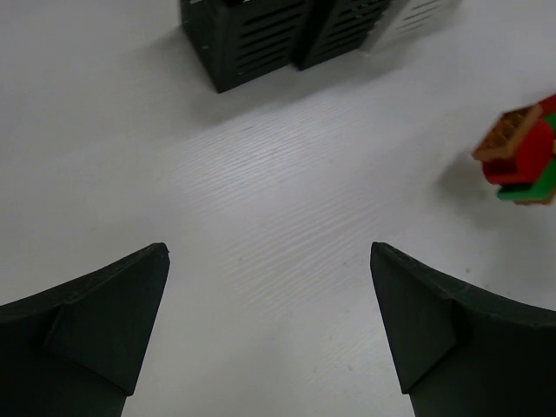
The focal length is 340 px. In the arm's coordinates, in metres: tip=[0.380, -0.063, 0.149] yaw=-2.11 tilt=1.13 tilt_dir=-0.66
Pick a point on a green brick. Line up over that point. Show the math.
Green brick: at (535, 191)
Where the gripper would land: (233, 269)
Offset right in the picture ≈ 0.245 m
Offset up in the picture ≈ 0.063 m
Picture right, in the arm's axes = (cos(yaw), sin(yaw)) = (cos(-2.11), sin(-2.11)) = (-0.513, -0.858)
Picture up, in the arm's axes = (-sin(yaw), cos(yaw)) = (0.858, -0.513)
Move = offset right · picture right + offset up · picture up = 0.245 · (-0.513, -0.858) + 0.063 · (0.858, -0.513) = (-0.072, -0.243) m
Target = tip + move = (0.380, -0.063) + (-0.072, -0.243) = (0.308, -0.306) m
Distance to move = √((-0.072)² + (-0.243)²) = 0.253 m
Lined up before the move (within 0.02 m)? 0.253 ≥ 0.02, so no
